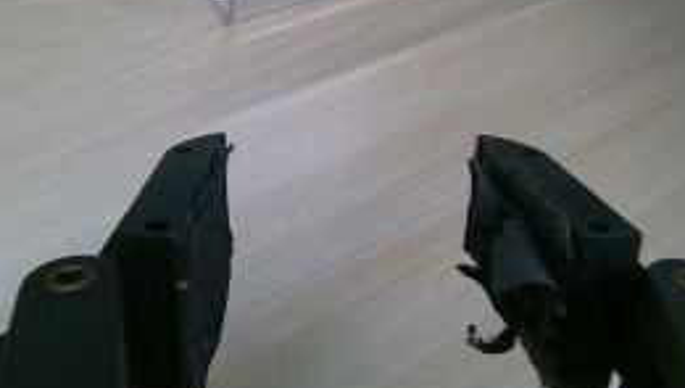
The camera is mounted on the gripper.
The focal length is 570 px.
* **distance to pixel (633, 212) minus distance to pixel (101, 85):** 0.025 m
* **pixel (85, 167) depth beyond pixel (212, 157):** 0.058 m
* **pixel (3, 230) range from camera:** 0.138 m
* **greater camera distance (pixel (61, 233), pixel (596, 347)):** pixel (61, 233)
